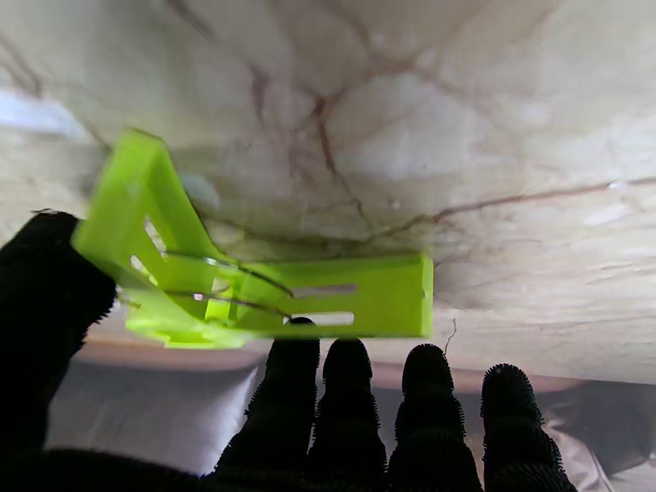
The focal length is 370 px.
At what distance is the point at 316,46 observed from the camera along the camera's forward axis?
0.056 metres

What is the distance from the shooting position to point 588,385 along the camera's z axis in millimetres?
439

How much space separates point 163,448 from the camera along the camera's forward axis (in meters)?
0.455

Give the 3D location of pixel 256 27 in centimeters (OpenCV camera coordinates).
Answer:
(-1.0, -3.1, 5.4)

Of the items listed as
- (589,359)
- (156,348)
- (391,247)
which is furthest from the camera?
(156,348)

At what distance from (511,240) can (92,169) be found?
11.5 cm

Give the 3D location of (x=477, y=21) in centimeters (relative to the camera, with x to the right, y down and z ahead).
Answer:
(2.0, -3.0, 4.9)

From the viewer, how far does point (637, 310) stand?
157 millimetres

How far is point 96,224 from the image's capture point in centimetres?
7.6

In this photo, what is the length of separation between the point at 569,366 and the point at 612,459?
0.164 m

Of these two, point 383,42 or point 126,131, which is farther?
point 126,131

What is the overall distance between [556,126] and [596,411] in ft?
1.677

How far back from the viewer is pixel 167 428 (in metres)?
0.467

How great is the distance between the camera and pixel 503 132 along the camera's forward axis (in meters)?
0.067

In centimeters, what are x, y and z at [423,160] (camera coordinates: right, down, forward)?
(2.0, -1.8, 7.8)

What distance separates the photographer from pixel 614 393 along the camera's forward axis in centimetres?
42.8

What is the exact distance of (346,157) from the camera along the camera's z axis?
8.0 cm

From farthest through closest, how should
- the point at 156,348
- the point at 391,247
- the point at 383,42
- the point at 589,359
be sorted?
the point at 156,348
the point at 589,359
the point at 391,247
the point at 383,42

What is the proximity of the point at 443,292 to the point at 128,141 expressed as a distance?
0.431 feet

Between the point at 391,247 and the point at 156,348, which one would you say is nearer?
the point at 391,247

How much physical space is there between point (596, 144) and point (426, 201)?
37 mm

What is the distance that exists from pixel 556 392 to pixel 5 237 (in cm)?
53.4

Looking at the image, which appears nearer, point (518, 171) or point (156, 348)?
point (518, 171)
